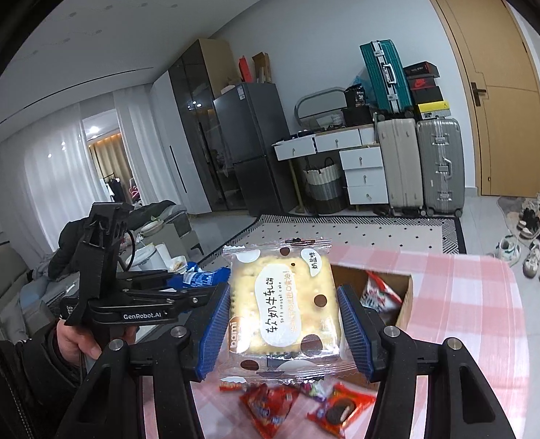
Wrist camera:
Measured from the camera, the closer of the spot at (370,211) and the spot at (306,266) is the spot at (306,266).
The estimated distance from the cracker packet at (281,306) to the spot at (279,235) is 207.5 cm.
From where the picture was taken, the cracker packet at (281,306) is about 12.0 cm away.
Between the spot at (164,297) and the spot at (193,64), the one lying at greater depth is the spot at (193,64).
In camera coordinates, the spot at (99,309) has a depth of 15.8 cm.
